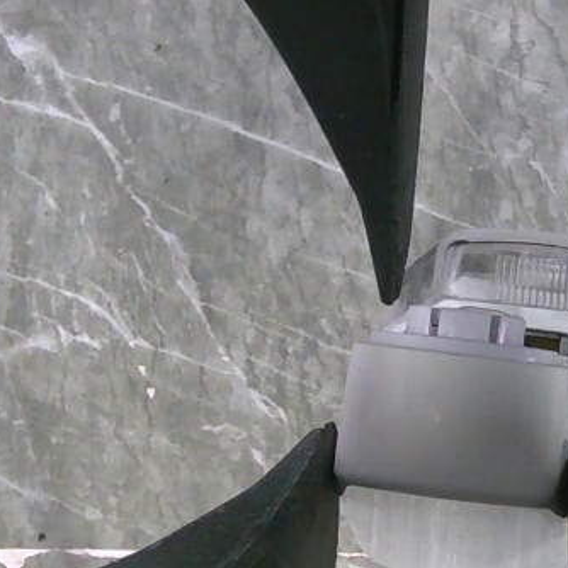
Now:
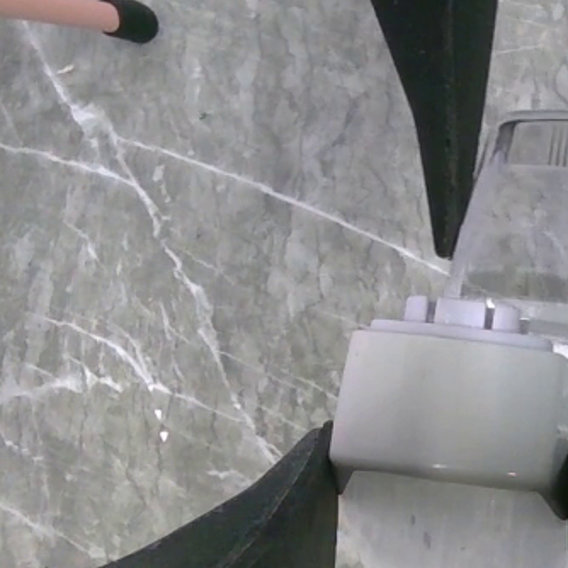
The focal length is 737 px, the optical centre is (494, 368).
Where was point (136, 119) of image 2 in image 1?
[84, 52]
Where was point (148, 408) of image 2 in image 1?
[131, 365]
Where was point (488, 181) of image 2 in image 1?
moved
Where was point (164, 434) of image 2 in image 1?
[150, 391]
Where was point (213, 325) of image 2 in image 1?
[192, 275]
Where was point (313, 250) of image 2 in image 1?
[291, 192]
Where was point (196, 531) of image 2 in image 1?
on the gripper
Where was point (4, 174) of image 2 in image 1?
out of view
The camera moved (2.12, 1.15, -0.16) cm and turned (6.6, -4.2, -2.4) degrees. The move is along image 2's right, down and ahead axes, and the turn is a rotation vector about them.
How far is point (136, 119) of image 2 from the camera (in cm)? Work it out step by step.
Same point in image 1: (84, 52)
Lens distortion: too large to triangulate
Depth ≈ 37.0 cm
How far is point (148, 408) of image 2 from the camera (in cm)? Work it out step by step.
Same point in image 1: (131, 365)
Lens distortion: small
Without the rotation = (131, 365) rotated by (-6.6, 4.2, 2.4) degrees = (193, 435)
Parallax in x = 193 − 148 = 45 px
Pixels from centre = 193 − 494 = -301 px
Depth = (focal length × move right − pixels from centre × move ahead) / parallax = (737 × 2.12 − (-301) × (-0.16)) / 45 = (1562.44 − 48.16) / 45 = 1514.28 / 45 = 33.7 cm
